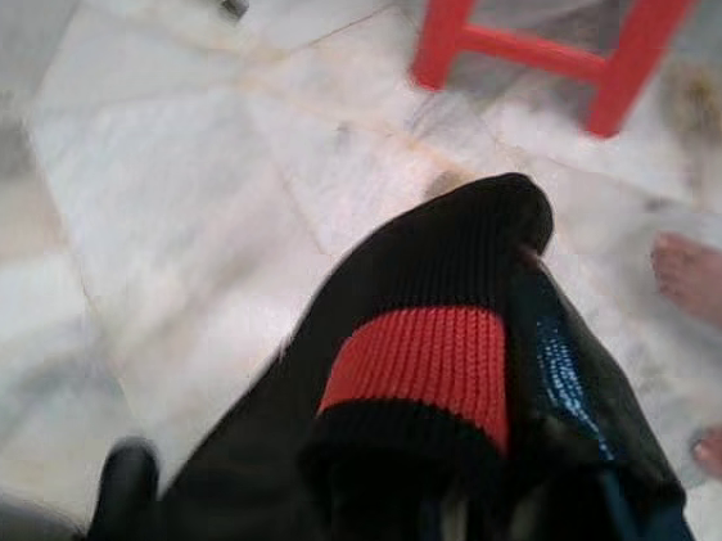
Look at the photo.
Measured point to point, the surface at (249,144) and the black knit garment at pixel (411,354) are 0.809 metres apart.
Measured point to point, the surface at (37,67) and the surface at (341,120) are 0.517 metres apart.
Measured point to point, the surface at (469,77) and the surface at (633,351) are 0.498 metres apart.
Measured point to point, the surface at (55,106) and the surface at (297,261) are 0.485 metres apart.
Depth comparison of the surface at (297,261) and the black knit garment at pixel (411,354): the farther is the surface at (297,261).
